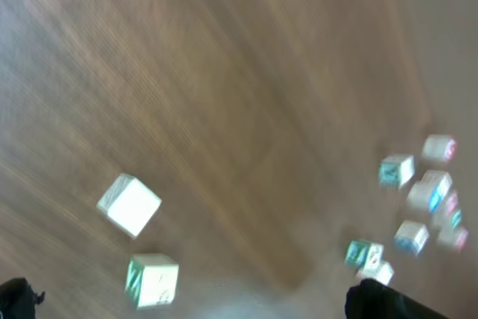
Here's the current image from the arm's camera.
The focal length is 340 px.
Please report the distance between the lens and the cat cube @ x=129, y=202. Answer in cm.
23.7 centimeters
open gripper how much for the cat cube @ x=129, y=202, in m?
0.037 meters
